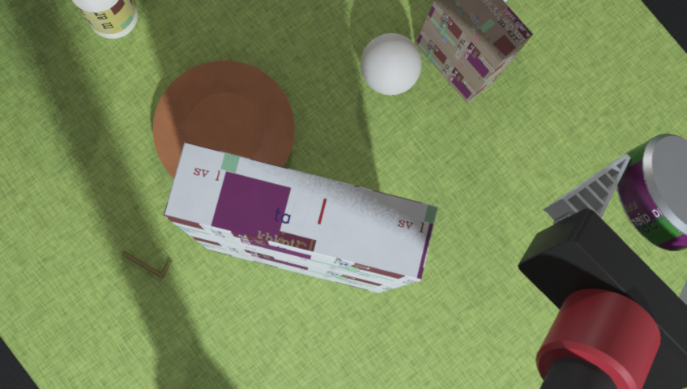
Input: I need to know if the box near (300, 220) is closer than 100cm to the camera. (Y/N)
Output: Y
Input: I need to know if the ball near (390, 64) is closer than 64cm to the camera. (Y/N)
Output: N
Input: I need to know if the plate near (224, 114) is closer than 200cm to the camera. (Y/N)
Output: Y
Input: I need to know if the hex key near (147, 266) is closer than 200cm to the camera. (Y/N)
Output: Y
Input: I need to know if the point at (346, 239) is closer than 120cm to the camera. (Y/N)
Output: Y
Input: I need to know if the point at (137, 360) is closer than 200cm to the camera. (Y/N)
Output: Y
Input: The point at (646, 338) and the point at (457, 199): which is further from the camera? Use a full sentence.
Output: Seen from the camera, of the point at (646, 338) and the point at (457, 199) the further one is the point at (457, 199).
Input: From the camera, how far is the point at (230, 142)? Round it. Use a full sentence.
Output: The range from the camera to the point at (230, 142) is 91cm.
